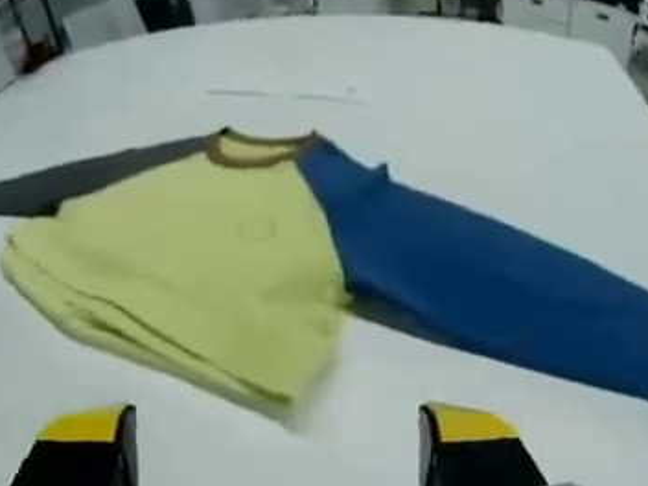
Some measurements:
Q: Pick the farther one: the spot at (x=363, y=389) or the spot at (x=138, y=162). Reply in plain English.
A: The spot at (x=138, y=162) is farther.
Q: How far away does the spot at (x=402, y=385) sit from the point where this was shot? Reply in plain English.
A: I'd say 20.9cm.
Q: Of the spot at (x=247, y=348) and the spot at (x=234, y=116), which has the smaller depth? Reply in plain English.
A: The spot at (x=247, y=348) sits closer.
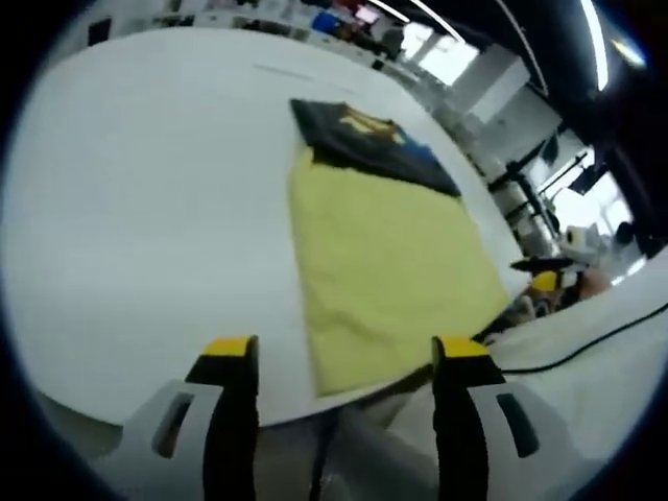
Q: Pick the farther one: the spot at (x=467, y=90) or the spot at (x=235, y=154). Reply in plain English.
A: The spot at (x=467, y=90) is farther.
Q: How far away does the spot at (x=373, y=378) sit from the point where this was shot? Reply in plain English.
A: I'd say 14.8cm.
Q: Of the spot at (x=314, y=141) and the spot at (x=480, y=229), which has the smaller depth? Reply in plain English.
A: The spot at (x=314, y=141) sits closer.
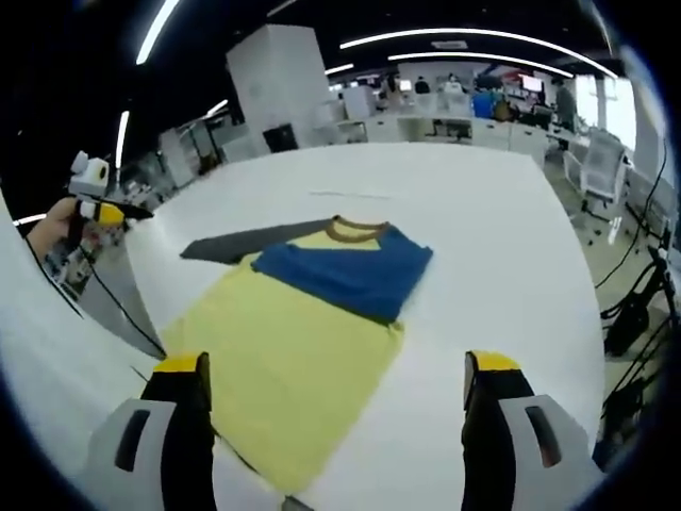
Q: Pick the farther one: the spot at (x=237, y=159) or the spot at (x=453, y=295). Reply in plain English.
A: The spot at (x=237, y=159) is farther.
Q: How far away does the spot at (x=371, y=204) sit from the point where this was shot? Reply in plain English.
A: I'd say 52.1cm.
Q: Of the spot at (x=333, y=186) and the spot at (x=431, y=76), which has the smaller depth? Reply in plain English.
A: The spot at (x=333, y=186) sits closer.
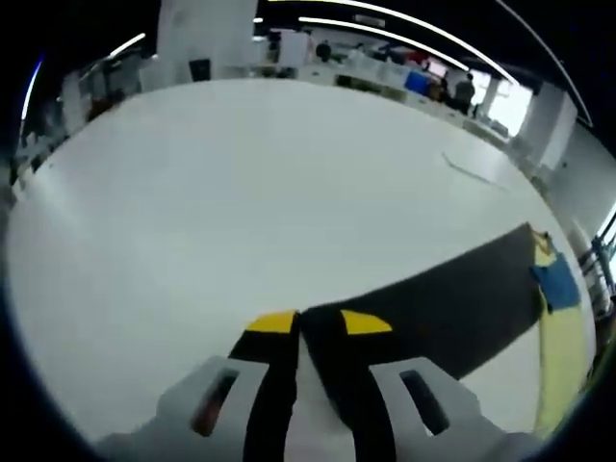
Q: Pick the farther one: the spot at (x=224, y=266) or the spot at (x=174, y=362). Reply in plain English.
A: The spot at (x=224, y=266) is farther.
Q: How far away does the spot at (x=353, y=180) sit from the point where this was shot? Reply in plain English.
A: I'd say 24.2cm.
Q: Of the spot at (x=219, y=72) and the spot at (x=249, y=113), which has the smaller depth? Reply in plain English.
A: The spot at (x=249, y=113) sits closer.
